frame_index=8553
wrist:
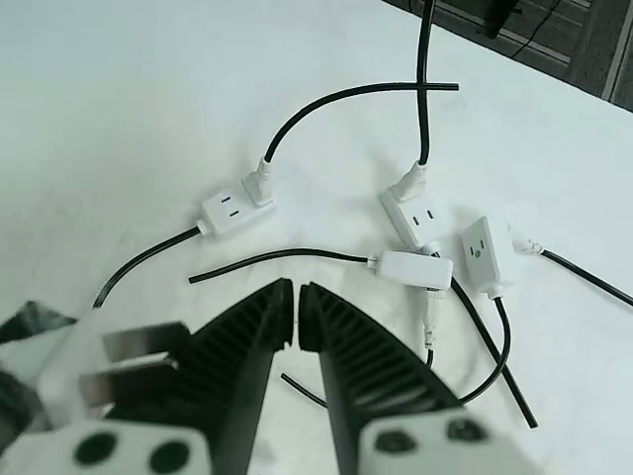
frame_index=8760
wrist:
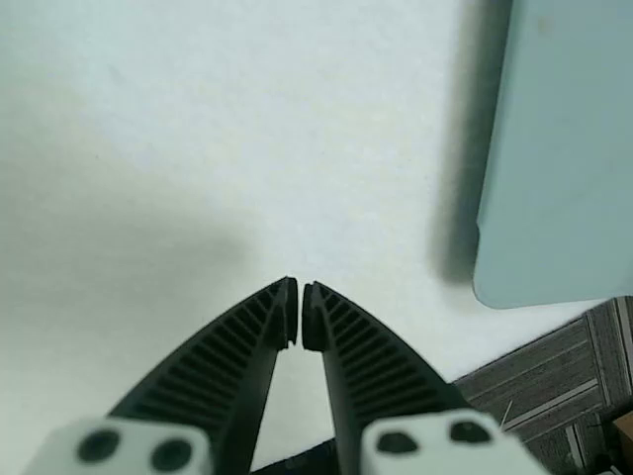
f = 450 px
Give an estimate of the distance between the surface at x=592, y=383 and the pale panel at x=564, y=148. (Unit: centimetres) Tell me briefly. Looks like 130.3cm.
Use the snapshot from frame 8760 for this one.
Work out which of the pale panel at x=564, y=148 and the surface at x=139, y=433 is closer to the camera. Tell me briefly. Should be the surface at x=139, y=433.
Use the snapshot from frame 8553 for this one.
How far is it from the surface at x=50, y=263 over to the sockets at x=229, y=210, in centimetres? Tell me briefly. About 13.4cm, straight-line.
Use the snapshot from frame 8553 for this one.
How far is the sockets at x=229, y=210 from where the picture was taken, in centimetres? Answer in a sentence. It's 33.4cm away.
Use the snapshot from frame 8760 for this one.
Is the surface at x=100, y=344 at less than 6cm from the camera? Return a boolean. false
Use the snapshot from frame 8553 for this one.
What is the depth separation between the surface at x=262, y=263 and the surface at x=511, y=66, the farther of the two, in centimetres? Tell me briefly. Roughly 7.1cm.
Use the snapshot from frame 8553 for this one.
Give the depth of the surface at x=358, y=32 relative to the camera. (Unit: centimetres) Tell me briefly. Looks like 40.9cm.
